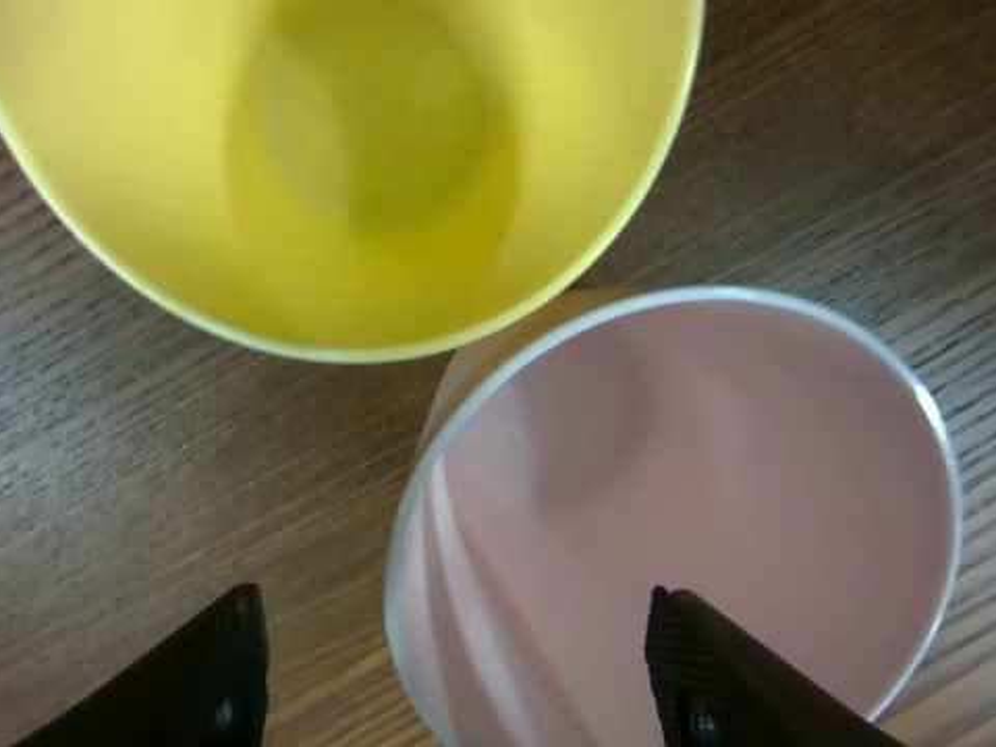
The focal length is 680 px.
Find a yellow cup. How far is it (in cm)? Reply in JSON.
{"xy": [349, 169], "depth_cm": 14.9}
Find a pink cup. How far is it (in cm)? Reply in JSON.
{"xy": [685, 438], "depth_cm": 16.3}
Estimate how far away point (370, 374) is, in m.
0.164
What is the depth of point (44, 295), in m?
0.153
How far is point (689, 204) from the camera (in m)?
0.161
